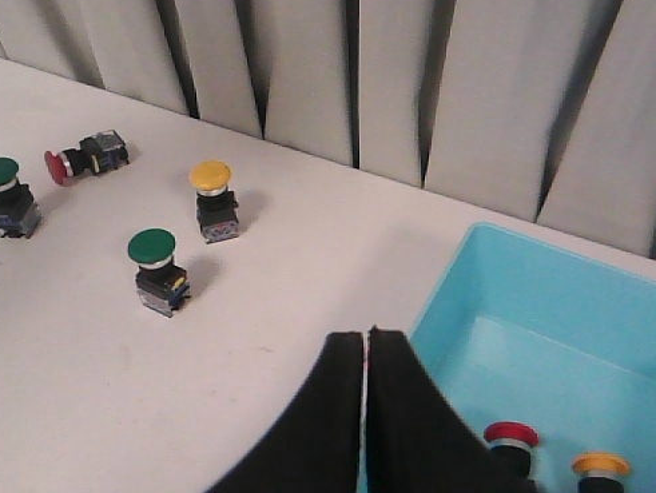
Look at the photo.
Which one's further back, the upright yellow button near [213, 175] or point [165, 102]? Point [165, 102].
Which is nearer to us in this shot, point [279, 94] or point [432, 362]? Point [432, 362].
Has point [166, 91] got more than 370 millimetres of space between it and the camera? Yes.
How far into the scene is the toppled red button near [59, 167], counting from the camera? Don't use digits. Seven hundred millimetres.
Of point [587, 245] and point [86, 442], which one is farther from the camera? Point [587, 245].
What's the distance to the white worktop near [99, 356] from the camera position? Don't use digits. Five hundred seventy-one millimetres.
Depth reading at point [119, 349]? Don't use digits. Five hundred seventy-five millimetres.
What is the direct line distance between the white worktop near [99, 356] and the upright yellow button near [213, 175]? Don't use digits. One hundred eighty-four millimetres.
